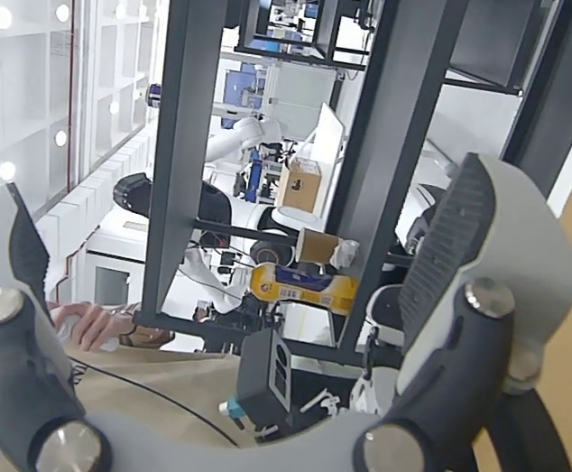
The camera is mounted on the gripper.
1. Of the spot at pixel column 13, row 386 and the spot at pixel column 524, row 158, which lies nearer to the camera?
The spot at pixel column 13, row 386 is closer.
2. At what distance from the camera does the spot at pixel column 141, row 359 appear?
907 millimetres or so.
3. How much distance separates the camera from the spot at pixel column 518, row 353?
86 millimetres from the camera.
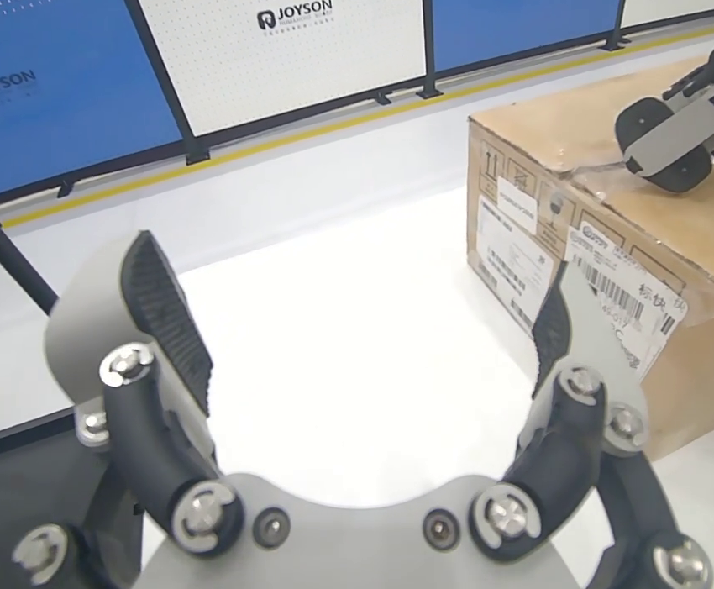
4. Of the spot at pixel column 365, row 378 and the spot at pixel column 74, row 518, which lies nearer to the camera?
The spot at pixel column 74, row 518 is closer.
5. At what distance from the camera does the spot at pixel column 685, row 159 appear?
204 millimetres or so.
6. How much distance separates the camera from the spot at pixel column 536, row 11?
2367 millimetres from the camera.
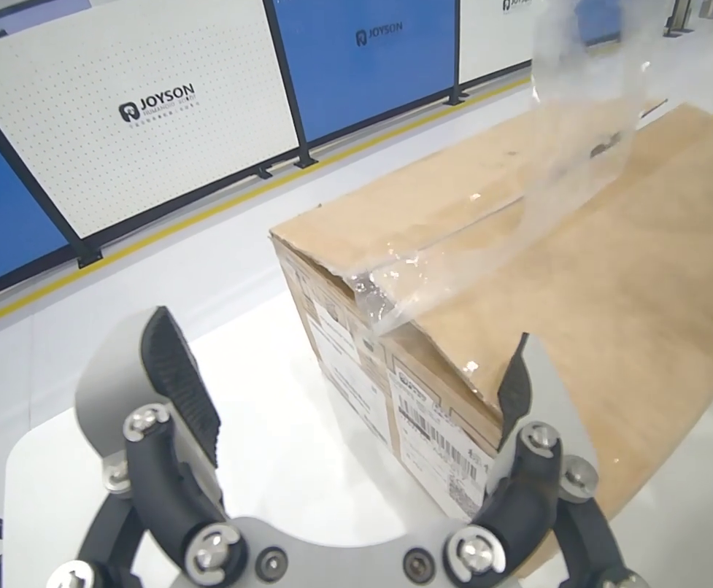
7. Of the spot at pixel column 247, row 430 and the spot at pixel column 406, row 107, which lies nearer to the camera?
The spot at pixel column 247, row 430 is closer.
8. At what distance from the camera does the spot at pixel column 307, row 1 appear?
2127 millimetres or so.
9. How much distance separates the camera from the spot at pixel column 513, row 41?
3174 millimetres from the camera.
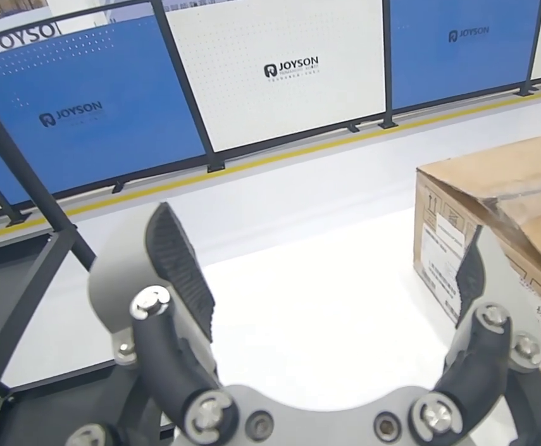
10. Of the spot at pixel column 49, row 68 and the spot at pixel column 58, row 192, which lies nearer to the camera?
The spot at pixel column 49, row 68 is closer.
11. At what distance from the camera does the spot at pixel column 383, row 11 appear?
2079 millimetres or so.
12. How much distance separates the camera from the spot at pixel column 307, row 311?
409 millimetres from the camera.
